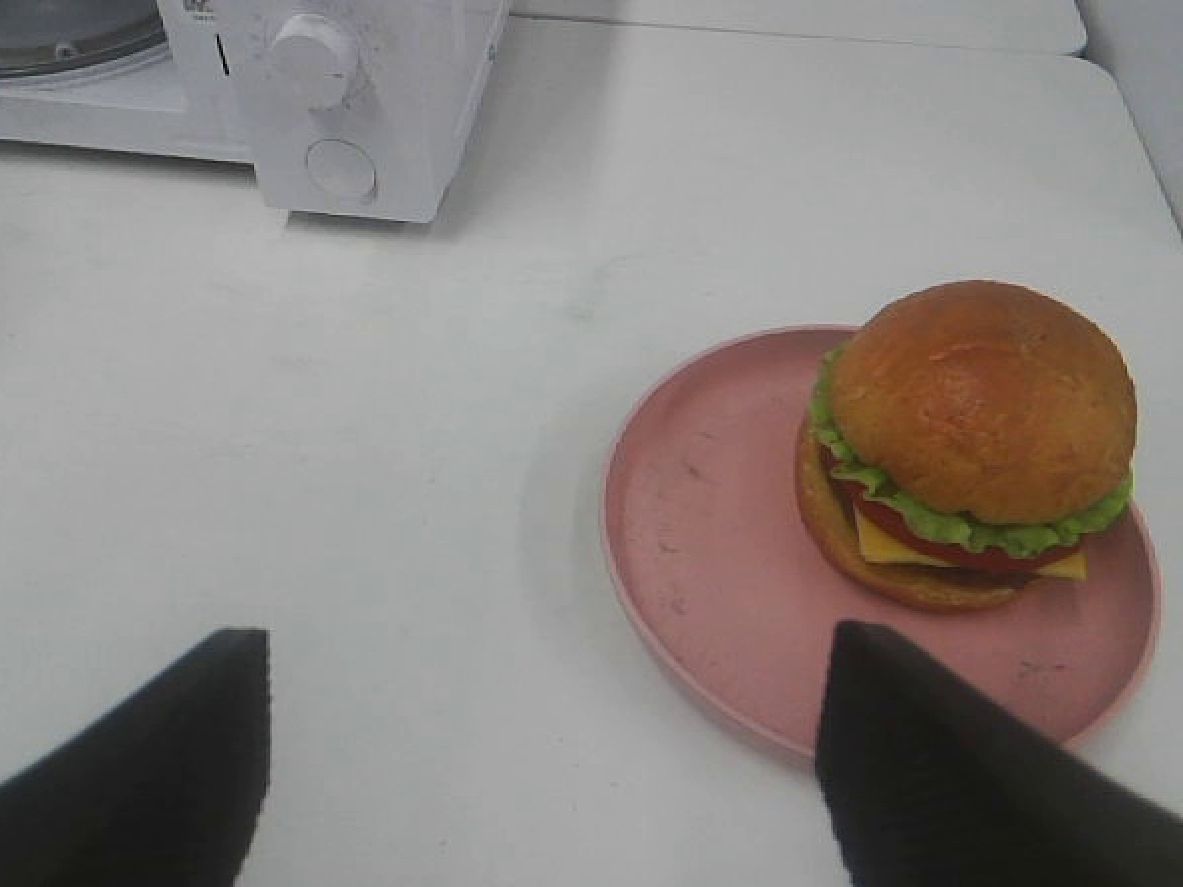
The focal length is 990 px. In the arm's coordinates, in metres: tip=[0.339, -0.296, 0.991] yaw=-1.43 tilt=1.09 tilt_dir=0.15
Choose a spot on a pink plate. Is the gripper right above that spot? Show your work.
Pink plate: pixel (726, 577)
Going straight down, the gripper lands: below the picture
Offset right in the picture ~ 0.077 m
Offset up in the picture ~ 0.167 m
Picture right, in the arm's axes = (cos(yaw), sin(yaw)) = (cos(-1.43), sin(-1.43)) = (0.140, -0.990)
Picture up, in the arm's axes = (-sin(yaw), cos(yaw)) = (0.990, 0.140)
Move = offset right * picture right + offset up * picture up = 0.077 * (0.140, -0.990) + 0.167 * (0.990, 0.140) = (0.176, -0.053) m
Goal = tip + move = (0.339, -0.296) + (0.176, -0.053) = (0.515, -0.349) m
Distance to move = sqrt(0.176**2 + (-0.053)**2) = 0.184 m
Lined up (within 0.02 m)? 0.184 >= 0.02, so no
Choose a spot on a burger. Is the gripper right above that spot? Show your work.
Burger: pixel (975, 444)
Going straight down, the gripper lands: below the picture
Offset right in the picture ~ 0.149 m
Offset up in the picture ~ 0.165 m
Picture right, in the arm's axes = (cos(yaw), sin(yaw)) = (cos(-1.43), sin(-1.43)) = (0.140, -0.990)
Picture up, in the arm's axes = (-sin(yaw), cos(yaw)) = (0.990, 0.140)
Move = offset right * picture right + offset up * picture up = 0.149 * (0.140, -0.990) + 0.165 * (0.990, 0.140) = (0.184, -0.124) m
Goal = tip + move = (0.339, -0.296) + (0.184, -0.124) = (0.523, -0.420) m
Distance to move = sqrt(0.184**2 + (-0.124)**2) = 0.222 m
Lined up (within 0.02 m)? 0.222 >= 0.02, so no
